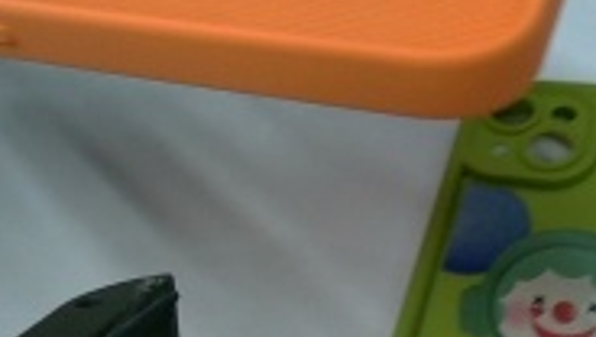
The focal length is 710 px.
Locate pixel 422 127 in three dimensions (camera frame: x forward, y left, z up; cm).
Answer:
(22.2, -4.0, 1.3)

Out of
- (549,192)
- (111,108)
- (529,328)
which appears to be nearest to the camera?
(529,328)

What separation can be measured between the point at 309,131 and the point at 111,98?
8.1cm

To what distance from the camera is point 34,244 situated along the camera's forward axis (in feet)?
0.77

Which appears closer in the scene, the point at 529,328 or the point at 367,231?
the point at 529,328

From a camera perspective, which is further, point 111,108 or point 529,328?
point 111,108

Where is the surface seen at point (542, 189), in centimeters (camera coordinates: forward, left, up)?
(17.8, -6.4, -0.5)

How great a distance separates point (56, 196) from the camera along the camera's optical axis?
0.25m

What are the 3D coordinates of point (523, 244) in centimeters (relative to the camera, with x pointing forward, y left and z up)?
(16.8, -5.6, -1.9)

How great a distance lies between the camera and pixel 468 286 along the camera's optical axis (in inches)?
6.49

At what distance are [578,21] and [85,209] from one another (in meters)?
0.17

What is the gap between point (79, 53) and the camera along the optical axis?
12.6 centimetres

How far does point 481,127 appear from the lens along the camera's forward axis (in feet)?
0.65

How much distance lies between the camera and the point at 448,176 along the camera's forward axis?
0.623 feet

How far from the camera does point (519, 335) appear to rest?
0.15m

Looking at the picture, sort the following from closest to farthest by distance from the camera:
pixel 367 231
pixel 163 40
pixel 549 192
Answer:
pixel 163 40 → pixel 549 192 → pixel 367 231

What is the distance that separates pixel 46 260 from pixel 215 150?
0.06 m

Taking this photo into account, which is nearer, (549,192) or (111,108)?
(549,192)

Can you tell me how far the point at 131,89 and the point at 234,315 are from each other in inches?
4.57

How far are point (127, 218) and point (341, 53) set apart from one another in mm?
144

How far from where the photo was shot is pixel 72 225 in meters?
0.24

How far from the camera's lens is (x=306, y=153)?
0.23 meters

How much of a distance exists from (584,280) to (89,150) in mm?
173
